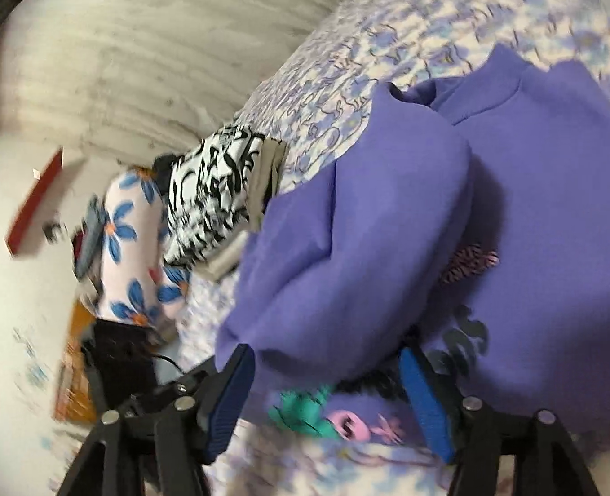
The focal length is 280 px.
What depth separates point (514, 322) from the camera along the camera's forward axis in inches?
4.29

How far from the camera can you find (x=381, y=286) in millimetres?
124

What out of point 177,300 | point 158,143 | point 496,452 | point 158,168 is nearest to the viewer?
point 496,452

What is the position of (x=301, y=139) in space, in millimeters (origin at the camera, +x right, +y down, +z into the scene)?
(-9, -206, 496)

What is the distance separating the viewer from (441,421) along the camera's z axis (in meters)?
0.067

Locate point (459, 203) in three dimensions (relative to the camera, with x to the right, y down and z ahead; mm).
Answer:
(69, -22, 109)

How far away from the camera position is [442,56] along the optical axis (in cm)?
25.4

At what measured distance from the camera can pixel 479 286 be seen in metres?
0.128

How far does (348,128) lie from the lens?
14.59 inches

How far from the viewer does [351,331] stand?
13.3cm

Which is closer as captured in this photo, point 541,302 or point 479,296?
point 541,302

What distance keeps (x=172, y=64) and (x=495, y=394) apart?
159.3 centimetres

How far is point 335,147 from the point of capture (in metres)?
0.384

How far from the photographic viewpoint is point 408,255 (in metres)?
0.117

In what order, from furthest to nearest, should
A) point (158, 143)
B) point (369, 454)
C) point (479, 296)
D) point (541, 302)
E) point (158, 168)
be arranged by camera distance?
point (158, 143), point (158, 168), point (369, 454), point (479, 296), point (541, 302)

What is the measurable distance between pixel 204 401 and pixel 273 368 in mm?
77

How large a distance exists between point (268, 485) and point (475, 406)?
280 mm

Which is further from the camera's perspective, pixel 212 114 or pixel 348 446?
pixel 212 114

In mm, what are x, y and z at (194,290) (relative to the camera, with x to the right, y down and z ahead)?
(-341, 122, 792)

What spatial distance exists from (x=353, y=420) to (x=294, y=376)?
5.7 centimetres

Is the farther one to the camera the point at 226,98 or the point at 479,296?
the point at 226,98

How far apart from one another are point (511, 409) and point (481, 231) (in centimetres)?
10.3

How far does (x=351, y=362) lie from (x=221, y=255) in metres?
0.433
